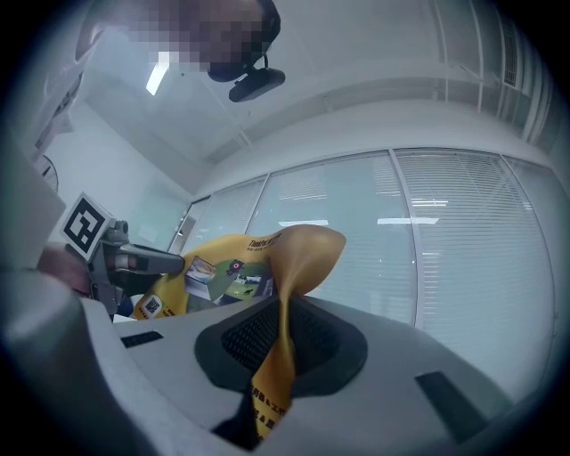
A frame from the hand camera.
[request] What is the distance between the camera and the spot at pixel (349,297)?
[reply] 494 millimeters
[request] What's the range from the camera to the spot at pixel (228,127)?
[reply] 1472 millimeters
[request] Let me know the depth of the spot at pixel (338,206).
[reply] 733 millimeters
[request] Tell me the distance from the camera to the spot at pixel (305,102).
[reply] 1167 millimeters
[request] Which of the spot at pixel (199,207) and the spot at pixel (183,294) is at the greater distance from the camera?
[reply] the spot at pixel (199,207)
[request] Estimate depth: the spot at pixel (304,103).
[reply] 1176 millimeters
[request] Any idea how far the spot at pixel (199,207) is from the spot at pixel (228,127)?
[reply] 1257 millimeters
